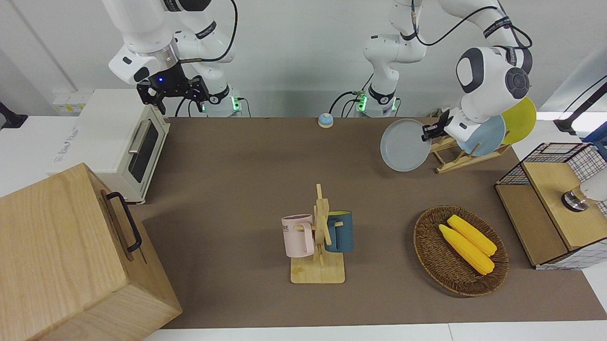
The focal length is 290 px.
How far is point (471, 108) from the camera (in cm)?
73.6
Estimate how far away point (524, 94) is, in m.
0.649
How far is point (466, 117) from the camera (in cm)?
75.6
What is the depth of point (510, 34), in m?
0.743
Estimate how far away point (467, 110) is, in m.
0.745
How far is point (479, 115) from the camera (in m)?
0.732
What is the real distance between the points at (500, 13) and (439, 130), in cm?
32.7
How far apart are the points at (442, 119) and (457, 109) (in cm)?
7.7
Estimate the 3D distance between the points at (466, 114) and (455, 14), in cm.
28.5
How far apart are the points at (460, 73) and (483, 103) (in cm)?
10.2
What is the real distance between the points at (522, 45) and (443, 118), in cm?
24.5
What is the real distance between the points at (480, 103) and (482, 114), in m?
0.035
